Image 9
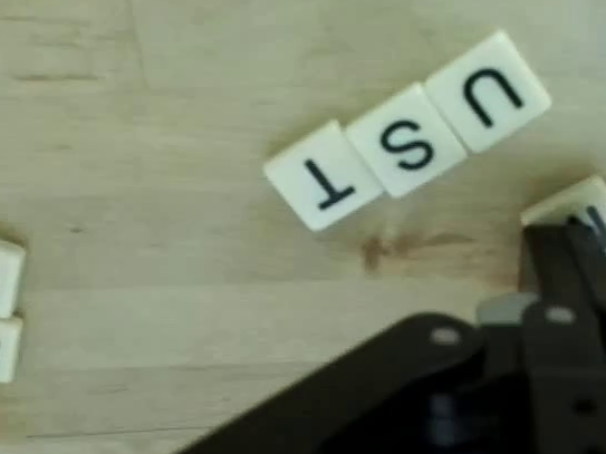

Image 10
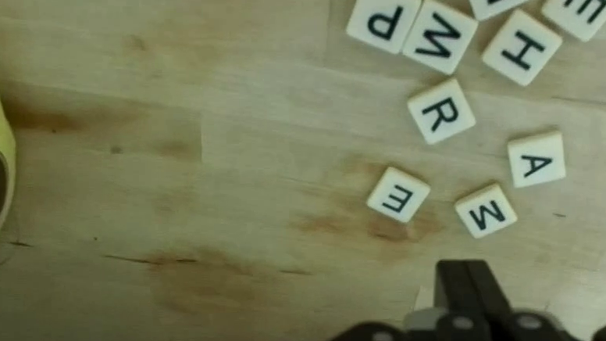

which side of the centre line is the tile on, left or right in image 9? right
